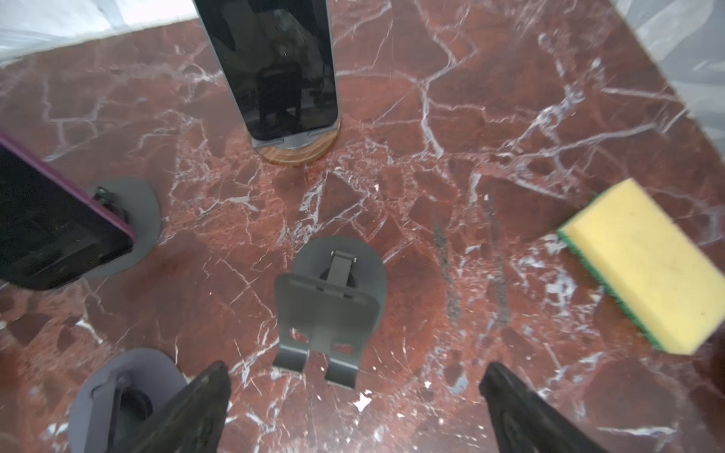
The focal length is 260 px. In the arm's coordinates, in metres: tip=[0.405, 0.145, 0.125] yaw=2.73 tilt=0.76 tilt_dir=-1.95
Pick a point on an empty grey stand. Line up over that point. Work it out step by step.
Empty grey stand: pixel (329, 310)
Spot straight below the gripper: (354, 348)
Error right in the picture ~ -0.013 m
Error up in the picture ~ 0.022 m
Picture right, in the arm's axes = (cos(yaw), sin(yaw)) = (cos(2.73), sin(2.73)) = (-0.916, 0.400)
Picture up, in the arm's axes = (-sin(yaw), cos(yaw)) = (-0.400, -0.916)
Move = error right * picture right + error up * picture up = -0.013 * (-0.916, 0.400) + 0.022 * (-0.400, -0.916) = (0.003, -0.025) m
New position = tip + move = (0.405, 0.145) + (0.003, -0.025) = (0.408, 0.120) m
Length of the move = sqrt(0.003**2 + (-0.025)**2) = 0.025 m
Lined up to begin with (within 0.02 m)? 0.025 >= 0.02, so no
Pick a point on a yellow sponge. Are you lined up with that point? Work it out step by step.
Yellow sponge: pixel (635, 266)
Spot straight below the gripper: (354, 348)
Error right in the picture ~ 0.224 m
Error up in the picture ~ 0.051 m
Picture right, in the arm's axes = (cos(yaw), sin(yaw)) = (cos(2.73), sin(2.73)) = (-0.916, 0.400)
Picture up, in the arm's axes = (-sin(yaw), cos(yaw)) = (-0.400, -0.916)
Move = error right * picture right + error up * picture up = 0.224 * (-0.916, 0.400) + 0.051 * (-0.400, -0.916) = (-0.226, 0.043) m
New position = tip + move = (0.405, 0.145) + (-0.226, 0.043) = (0.179, 0.188) m
Length of the move = sqrt((-0.226)**2 + 0.043**2) = 0.230 m
Lined up (within 0.02 m)? 0.230 >= 0.02, so no
